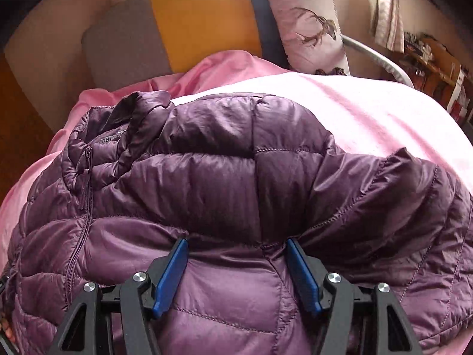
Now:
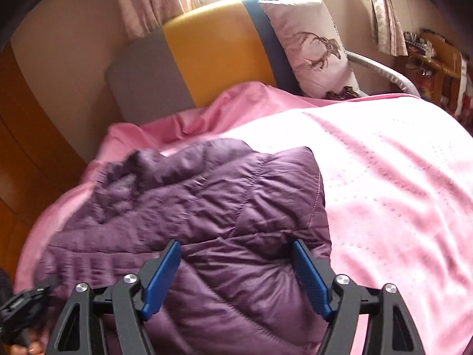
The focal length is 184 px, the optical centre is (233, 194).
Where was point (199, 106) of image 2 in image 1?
[177, 72]
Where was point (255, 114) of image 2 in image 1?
[237, 82]
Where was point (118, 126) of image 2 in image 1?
[89, 91]
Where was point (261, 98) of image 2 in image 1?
[245, 67]
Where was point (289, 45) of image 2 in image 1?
[283, 18]
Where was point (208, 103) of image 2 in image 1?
[186, 69]
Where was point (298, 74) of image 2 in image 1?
[288, 48]
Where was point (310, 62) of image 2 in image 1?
[303, 38]
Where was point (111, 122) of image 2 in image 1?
[83, 90]
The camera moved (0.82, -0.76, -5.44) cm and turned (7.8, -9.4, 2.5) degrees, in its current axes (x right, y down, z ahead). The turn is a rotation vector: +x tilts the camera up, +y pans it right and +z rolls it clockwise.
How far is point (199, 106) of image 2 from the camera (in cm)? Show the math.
In image 1: (177, 72)
Lens distortion: too large to triangulate
Depth ≈ 76.8 cm
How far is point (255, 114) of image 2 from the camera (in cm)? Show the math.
In image 1: (237, 82)
Lens distortion: too large to triangulate
Depth ≈ 61.1 cm
